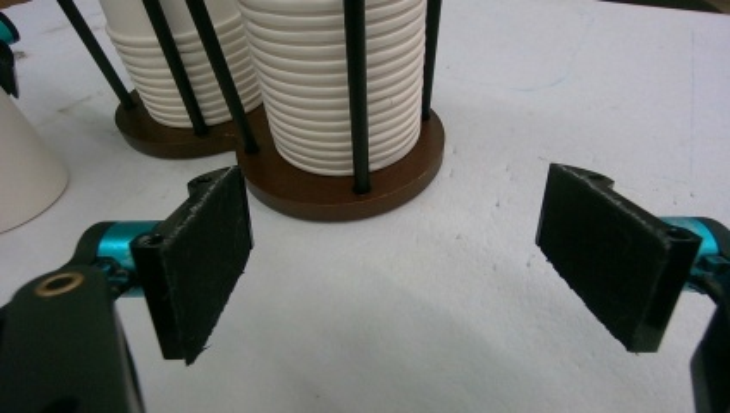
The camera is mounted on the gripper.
Comparing the point at <656, 369> with the point at <658, 258>, the nearer to the camera is the point at <658, 258>.
The image puts the point at <569, 209> at a depth of 10 cm.
Between the point at <569, 209> and the point at <238, 45>, the distance is 18 cm.
In the comparison between the point at <696, 105> and the point at <615, 212>, the closer to the camera is the point at <615, 212>.
The camera is separated from the point at <164, 81> by 19 cm.
Measured in 3D, the distance from the point at <656, 369> to the point at <658, 258> is 7 cm.
The camera sees the point at <238, 45> at a depth of 20 cm.
